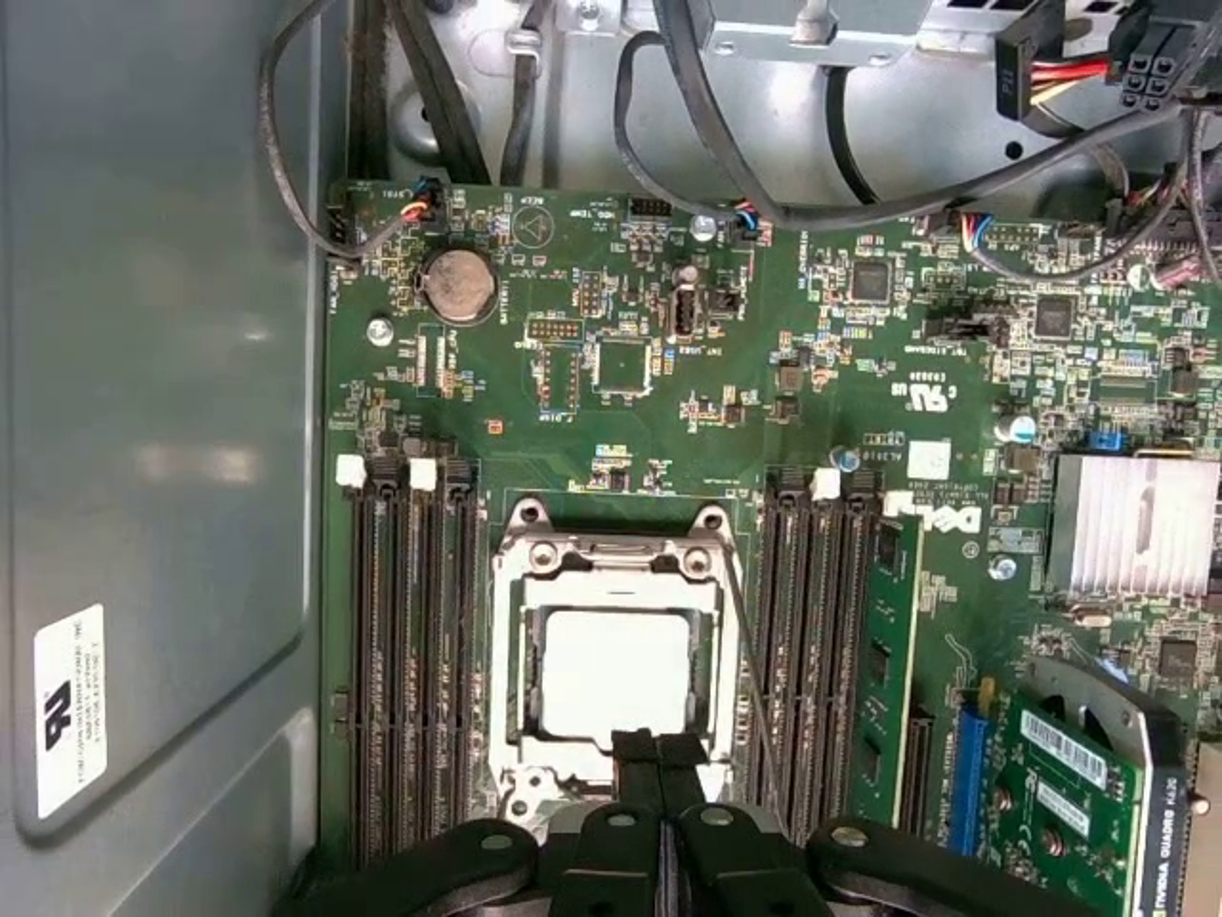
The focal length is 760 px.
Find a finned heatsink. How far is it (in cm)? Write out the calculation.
Pixel: (1131, 524)
Endpoints: (1132, 593), (1136, 459)
Apparent size = sqrt((1136 - 1132)^2 + (593 - 459)^2) = 134 px
Physical size: about 4.1 cm
Distance from the camera = focal length * physical size / apparent size = 760 * 4.1 / 134 = 23.3 cm
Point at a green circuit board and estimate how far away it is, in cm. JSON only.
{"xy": [573, 411], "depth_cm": 22.8}
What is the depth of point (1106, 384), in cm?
23.3
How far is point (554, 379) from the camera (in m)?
0.227
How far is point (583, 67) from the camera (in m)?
0.234
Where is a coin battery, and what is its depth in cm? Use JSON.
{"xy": [459, 283], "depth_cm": 21.9}
